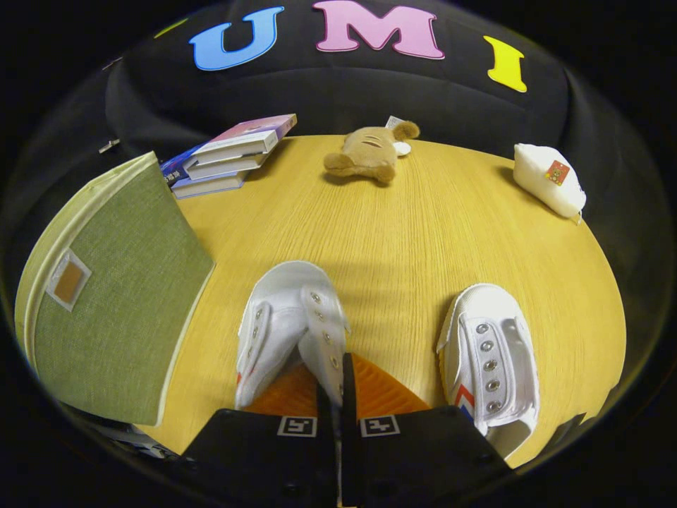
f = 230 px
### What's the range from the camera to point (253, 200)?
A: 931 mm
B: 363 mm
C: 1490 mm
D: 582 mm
B

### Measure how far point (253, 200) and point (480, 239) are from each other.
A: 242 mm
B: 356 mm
B

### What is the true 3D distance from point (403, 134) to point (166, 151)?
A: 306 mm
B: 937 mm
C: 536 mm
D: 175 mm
B

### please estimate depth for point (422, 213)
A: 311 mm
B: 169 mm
A

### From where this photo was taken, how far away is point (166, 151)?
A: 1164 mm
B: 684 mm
B

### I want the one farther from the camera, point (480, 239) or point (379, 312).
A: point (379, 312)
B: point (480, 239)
B

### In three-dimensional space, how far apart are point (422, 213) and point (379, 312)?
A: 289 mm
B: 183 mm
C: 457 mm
B

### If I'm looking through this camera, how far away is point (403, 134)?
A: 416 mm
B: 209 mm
A

